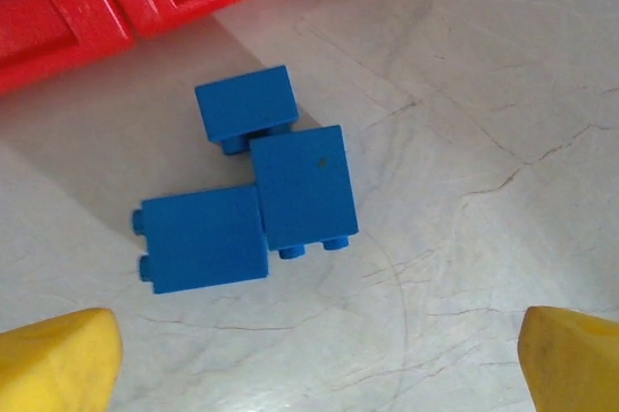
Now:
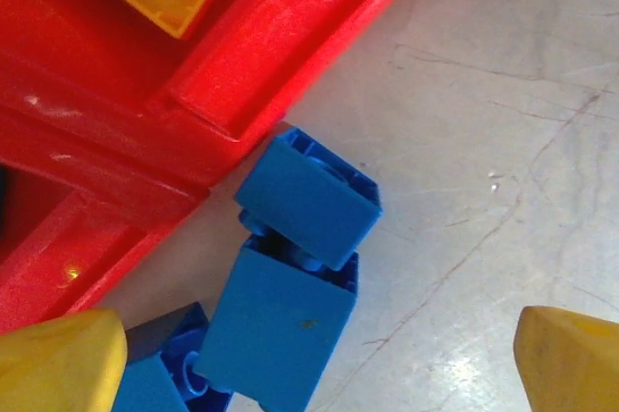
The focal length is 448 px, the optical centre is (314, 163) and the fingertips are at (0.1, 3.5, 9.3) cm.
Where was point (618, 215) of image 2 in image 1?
[405, 188]
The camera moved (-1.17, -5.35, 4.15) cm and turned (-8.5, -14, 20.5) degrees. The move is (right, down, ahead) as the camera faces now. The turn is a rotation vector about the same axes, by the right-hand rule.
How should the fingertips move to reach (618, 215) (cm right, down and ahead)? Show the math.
Same point in image 1: (405, 188)
Lens distortion: small
Without the rotation = (405, 188) rotated by (8.5, 14, -20.5) degrees = (518, 64)
Disparity in y = 64 - 215 = -151 px
Pixels from centre = 64 - 163 = -99 px
Depth = (focal length · move down - pixels from centre · move ahead) / disparity = (448 · (-5.35) - (-99) · 4.15) / (-151) = (-2396.8 - (-410.85)) / (-151) = -1985.95 / (-151) = 13.2 cm
Right of the camera = (x - centre x) · depth / focal length = (618 - 314) · 13.2 / 448 = 9.0 cm
Down from the camera = (y - centre y) · depth / focal length = (215 - 163) · 13.2 / 448 = 1.5 cm
From the fingertips = (right, down, depth) - fingertips = (9.0, 1.5, 13.2) - (0.1, 3.5, 9.3) = (8.9, -2.0, 3.9) cm
Between the fingers? no
